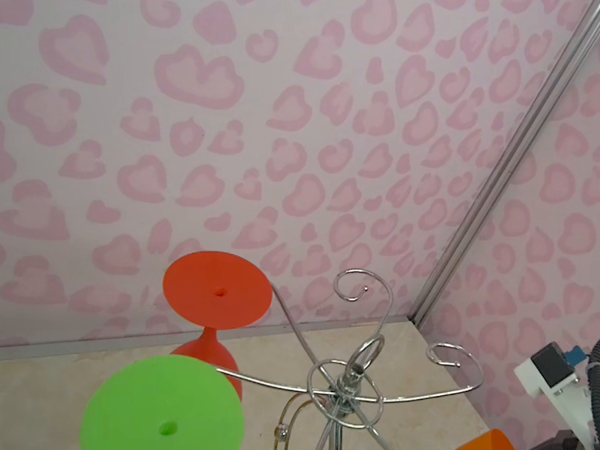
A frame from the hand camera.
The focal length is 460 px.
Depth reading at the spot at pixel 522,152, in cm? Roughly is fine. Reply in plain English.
The camera is 84 cm from the spot at pixel 522,152.

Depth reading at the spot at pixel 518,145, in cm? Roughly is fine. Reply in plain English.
The camera is 84 cm from the spot at pixel 518,145.

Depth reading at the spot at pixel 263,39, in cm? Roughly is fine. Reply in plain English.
The camera is 57 cm from the spot at pixel 263,39.

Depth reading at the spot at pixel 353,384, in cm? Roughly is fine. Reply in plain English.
The camera is 30 cm from the spot at pixel 353,384.

